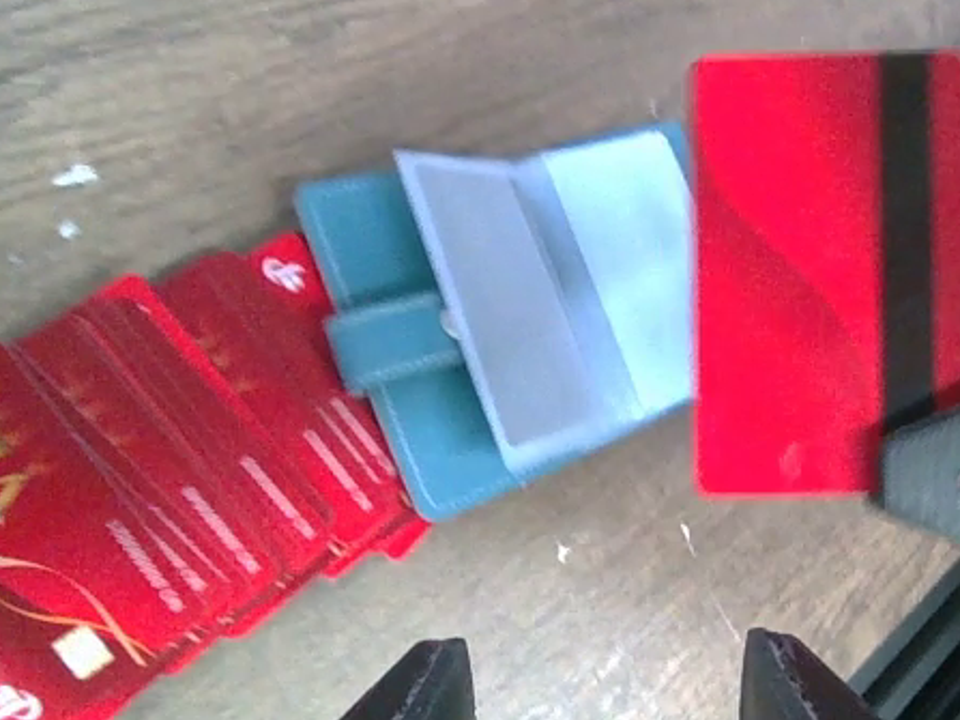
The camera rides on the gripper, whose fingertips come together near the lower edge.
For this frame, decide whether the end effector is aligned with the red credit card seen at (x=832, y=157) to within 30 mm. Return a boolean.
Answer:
false
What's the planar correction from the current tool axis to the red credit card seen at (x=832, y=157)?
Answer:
43 mm to the right; 42 mm up
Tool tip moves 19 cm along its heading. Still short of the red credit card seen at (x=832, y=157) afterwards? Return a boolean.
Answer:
false
